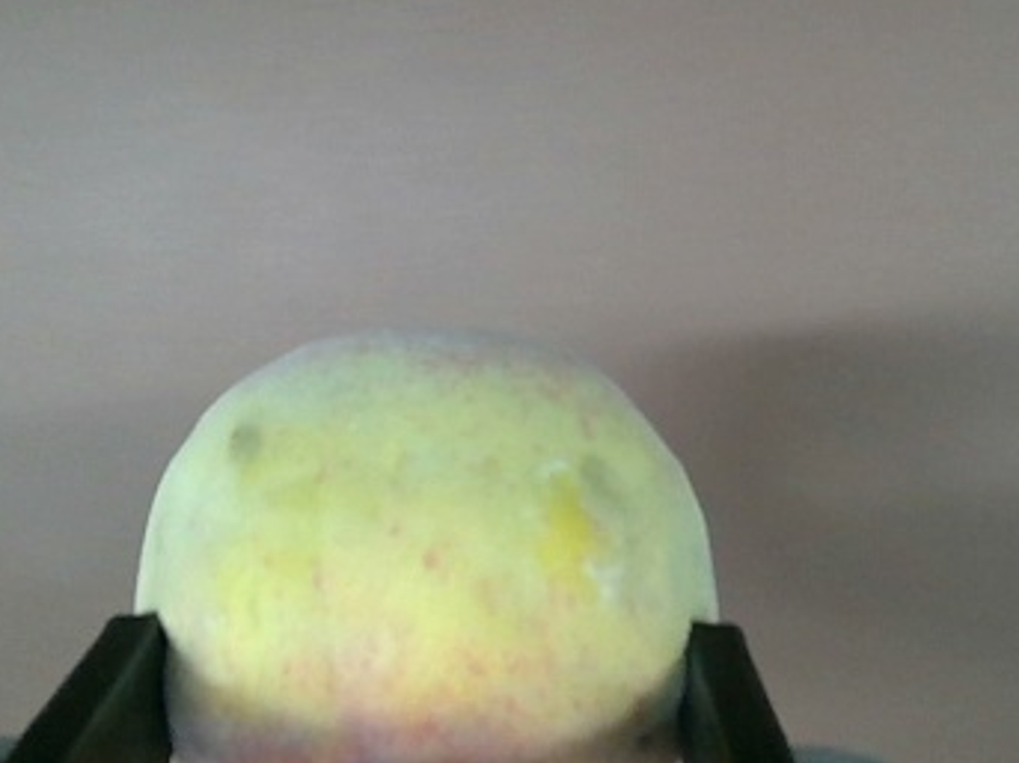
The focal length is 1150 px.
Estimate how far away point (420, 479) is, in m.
0.144
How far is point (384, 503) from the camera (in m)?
0.142
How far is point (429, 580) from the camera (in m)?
0.137
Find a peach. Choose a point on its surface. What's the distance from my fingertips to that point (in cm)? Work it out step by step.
Where the fingertips would meet: at (433, 669), depth ~ 16.4 cm
Peach: at (426, 565), depth ~ 13.8 cm
Ahead = object depth - fingertip depth = 13.8 - 16.4 = -2.6 cm
Right of the fingertips ~ 0.1 cm
Down from the fingertips ~ -2.2 cm
Total distance = sqrt(ahead**2 + right**2 + down**2) = sqrt((-2.6)**2 + 0.1**2 + (-2.2)**2) = 3.4 cm
